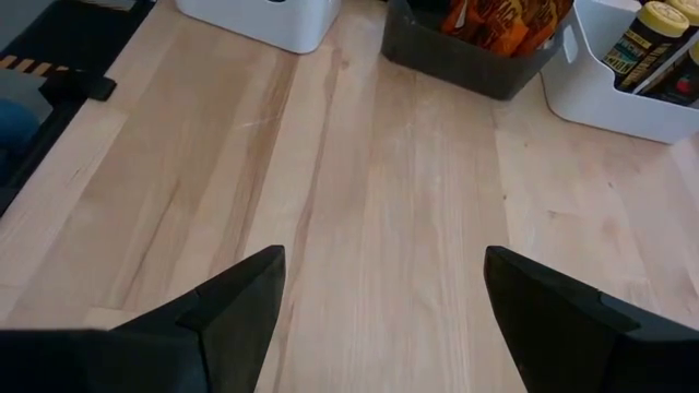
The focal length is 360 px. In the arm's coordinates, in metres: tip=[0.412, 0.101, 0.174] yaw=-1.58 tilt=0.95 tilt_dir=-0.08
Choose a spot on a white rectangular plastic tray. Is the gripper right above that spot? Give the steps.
White rectangular plastic tray: at (583, 97)
Spot straight below the gripper: (339, 359)
Error right in the image ≈ 0.272 m
Error up in the image ≈ 0.278 m
Image right, in the arm's axes = (cos(yaw), sin(yaw)) = (cos(-1.58), sin(-1.58)) = (-0.009, -1.000)
Image up, in the arm's axes = (-sin(yaw), cos(yaw)) = (1.000, -0.009)
Move = error right · image right + error up · image up = 0.272 · (-0.009, -1.000) + 0.278 · (1.000, -0.009) = (0.276, -0.275) m
Target = tip + move = (0.412, 0.101) + (0.276, -0.275) = (0.688, -0.174) m
Length of the move = √(0.276² + (-0.275)²) = 0.390 m
Lined up (within 0.02 m)? 0.390 ≥ 0.02, so no
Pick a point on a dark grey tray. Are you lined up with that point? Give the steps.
Dark grey tray: at (423, 49)
Spot straight below the gripper: (339, 359)
Error right in the image ≈ 0.086 m
Error up in the image ≈ 0.326 m
Image right, in the arm's axes = (cos(yaw), sin(yaw)) = (cos(-1.58), sin(-1.58)) = (-0.009, -1.000)
Image up, in the arm's axes = (-sin(yaw), cos(yaw)) = (1.000, -0.009)
Move = error right · image right + error up · image up = 0.086 · (-0.009, -1.000) + 0.326 · (1.000, -0.009) = (0.325, -0.089) m
Target = tip + move = (0.412, 0.101) + (0.325, -0.089) = (0.737, 0.012) m
Length of the move = √(0.325² + (-0.089)²) = 0.337 m
Lined up (within 0.02 m)? 0.337 ≥ 0.02, so no
